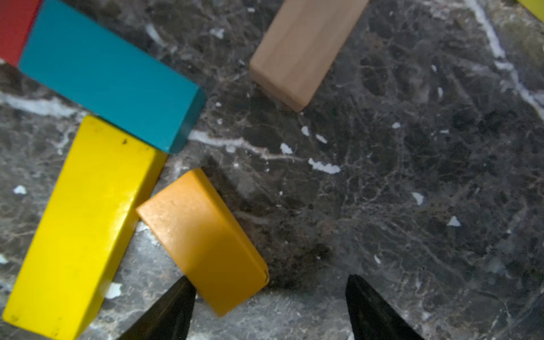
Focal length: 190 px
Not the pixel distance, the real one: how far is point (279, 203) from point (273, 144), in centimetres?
2.8
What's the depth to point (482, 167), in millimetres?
110
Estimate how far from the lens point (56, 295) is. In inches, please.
3.2
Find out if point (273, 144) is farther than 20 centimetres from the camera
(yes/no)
No.
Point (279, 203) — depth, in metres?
0.101
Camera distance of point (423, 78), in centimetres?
10.1
